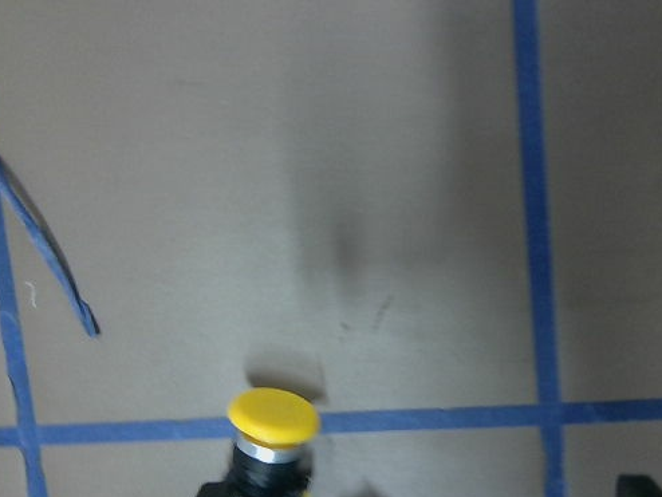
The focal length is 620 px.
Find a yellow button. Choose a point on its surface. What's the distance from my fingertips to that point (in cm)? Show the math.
Where the fingertips would meet: at (420, 493), depth ≈ 16.0 cm
Yellow button: at (278, 421), depth ≈ 25.3 cm
Ahead = object depth - fingertip depth = 25.3 - 16.0 = 9.3 cm
Right of the fingertips ≈ -5.1 cm
Down from the fingertips ≈ 0.4 cm
Straight-line distance = √(ahead² + right² + down²) = √(9.3² + (-5.1)² + 0.4²) = 10.6 cm
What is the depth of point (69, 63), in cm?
26.7
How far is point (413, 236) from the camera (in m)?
0.268
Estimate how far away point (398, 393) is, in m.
0.278
